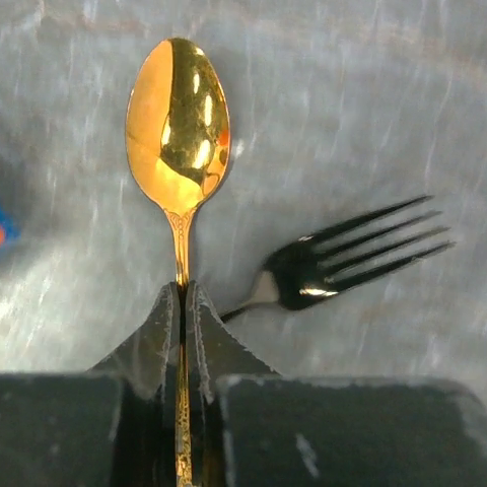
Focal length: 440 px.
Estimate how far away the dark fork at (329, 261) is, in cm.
15.6
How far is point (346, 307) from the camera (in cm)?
15.6
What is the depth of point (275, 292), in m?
0.155
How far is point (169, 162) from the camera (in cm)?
14.1
